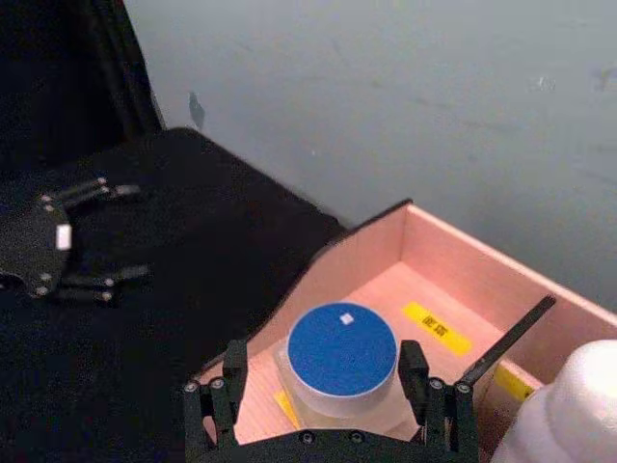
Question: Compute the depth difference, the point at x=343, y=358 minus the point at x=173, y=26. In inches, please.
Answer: Approximately -17.7 inches

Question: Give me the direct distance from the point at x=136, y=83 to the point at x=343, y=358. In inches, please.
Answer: Approximately 33.4 inches

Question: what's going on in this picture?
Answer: a black gripper is positioned around a white container with a blue top inside a light pinkish box, with another robot gripper over a black surface to the left and a plain grey wall behind.

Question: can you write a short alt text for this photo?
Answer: a robot gripper reaches around a round blue-topped container in a pale pink box.

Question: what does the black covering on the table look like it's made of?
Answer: dark fabric

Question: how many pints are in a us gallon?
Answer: there are 8 pints in a us gallon.

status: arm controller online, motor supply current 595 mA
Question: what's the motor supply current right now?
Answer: 595 mA

